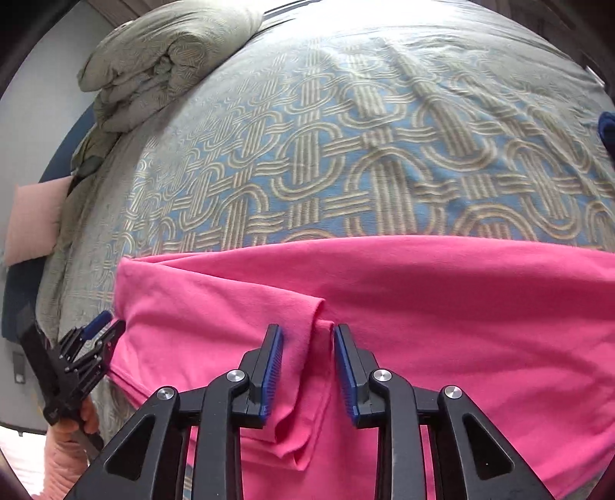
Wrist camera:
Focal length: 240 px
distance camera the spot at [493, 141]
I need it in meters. I'd say 0.127 meters.
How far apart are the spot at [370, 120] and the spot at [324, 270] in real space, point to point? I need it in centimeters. I get 14.8 centimeters.
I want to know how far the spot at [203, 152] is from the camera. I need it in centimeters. The depth is 27.5 centimeters.
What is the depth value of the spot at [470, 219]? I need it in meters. It's roughly 0.125 meters from the lens.
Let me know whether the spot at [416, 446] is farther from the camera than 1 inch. Yep
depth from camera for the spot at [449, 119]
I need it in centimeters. About 14.7 centimeters from the camera.
